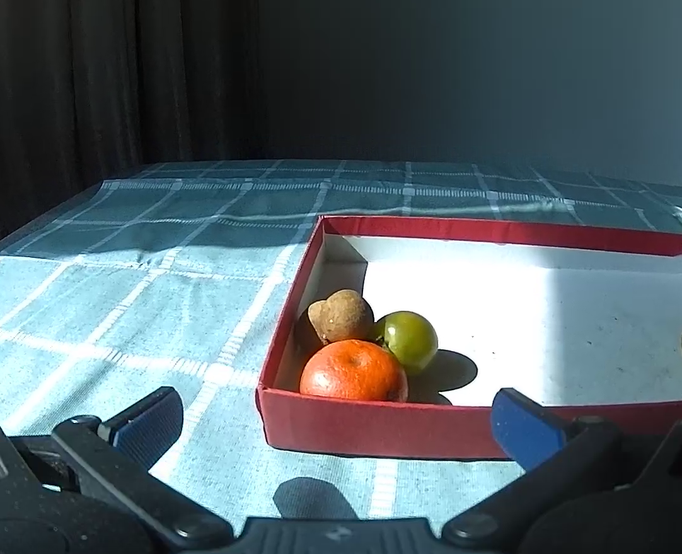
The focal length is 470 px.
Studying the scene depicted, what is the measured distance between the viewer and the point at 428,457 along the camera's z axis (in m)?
0.183

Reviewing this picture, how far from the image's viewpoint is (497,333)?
26.0cm

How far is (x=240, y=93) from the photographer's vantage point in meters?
1.239

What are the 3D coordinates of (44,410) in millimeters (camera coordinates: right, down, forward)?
(-150, 67, 197)

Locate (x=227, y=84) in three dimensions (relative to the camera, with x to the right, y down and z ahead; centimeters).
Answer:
(-30.4, -51.9, 116.5)

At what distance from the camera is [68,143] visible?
0.758 metres

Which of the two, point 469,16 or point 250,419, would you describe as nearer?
point 250,419

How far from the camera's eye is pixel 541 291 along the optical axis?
300 millimetres

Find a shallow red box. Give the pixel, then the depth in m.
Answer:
(381, 427), 0.172 m

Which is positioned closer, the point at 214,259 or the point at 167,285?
the point at 167,285

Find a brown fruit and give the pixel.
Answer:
[340,315]

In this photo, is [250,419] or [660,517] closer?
[660,517]

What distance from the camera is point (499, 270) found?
1.066 feet

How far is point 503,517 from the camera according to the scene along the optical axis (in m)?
0.062

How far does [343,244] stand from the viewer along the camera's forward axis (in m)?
0.337

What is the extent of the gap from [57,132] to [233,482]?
0.826 m

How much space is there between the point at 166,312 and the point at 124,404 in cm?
8.8

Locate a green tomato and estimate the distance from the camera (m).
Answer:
(407, 338), 0.210 m

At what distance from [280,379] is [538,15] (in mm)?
1118

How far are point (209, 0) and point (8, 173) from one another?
0.671m
